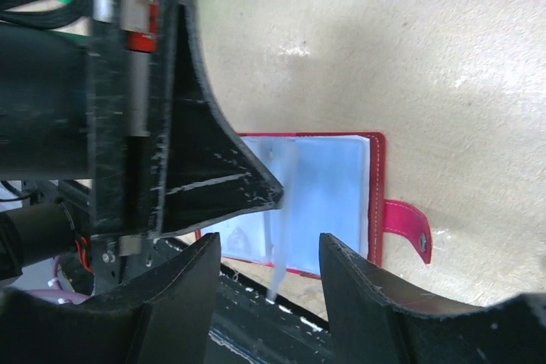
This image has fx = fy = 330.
remaining stroke from the gripper tips to the holder seen at (324, 189): 0.065 meters
distance, fingertips to the card seen at (278, 227): 0.090 meters
the holder seen at (324, 189) left/right of gripper: right
